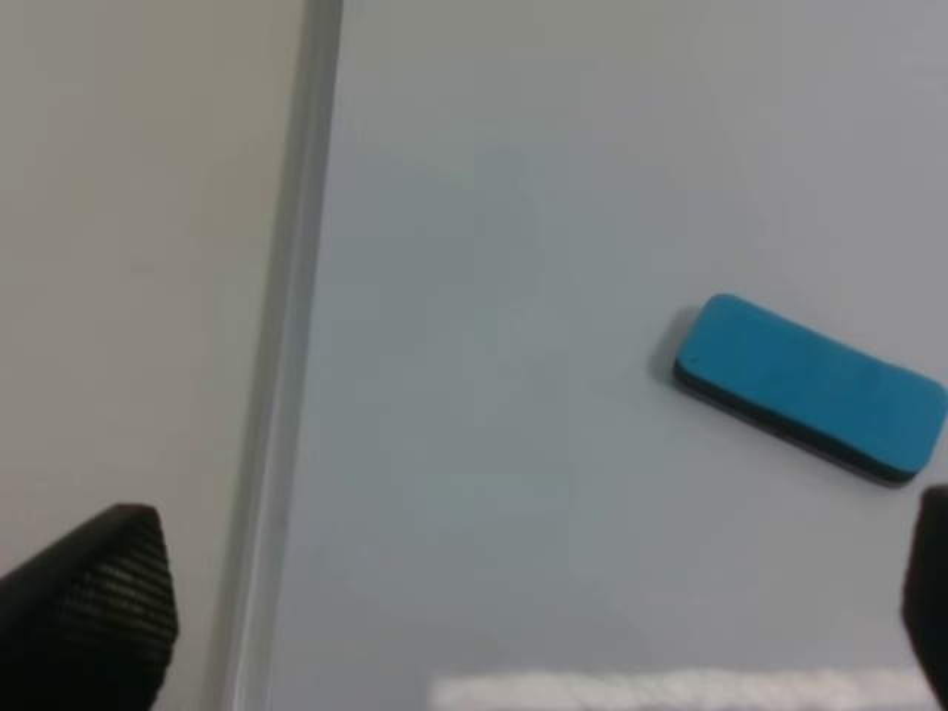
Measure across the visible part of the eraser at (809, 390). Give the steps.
Physical size ≈ 5.0 cm
Endpoints: (788, 441), (831, 340)
Size in pixels = √((831 - 788)² + (441 - 340)²) = 110 px
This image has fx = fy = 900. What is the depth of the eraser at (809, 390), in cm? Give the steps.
Depth = focal length · physical size / size in pixels = 900 · 5.0 / 110 = 40.9 cm
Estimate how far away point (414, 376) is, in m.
0.44
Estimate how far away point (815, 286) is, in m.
0.47
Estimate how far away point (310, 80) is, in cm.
53.2
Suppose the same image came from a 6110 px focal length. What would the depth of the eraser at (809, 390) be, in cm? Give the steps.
Depth = focal length · physical size / size in pixels = 6110 · 5.0 / 110 = 277.7 cm
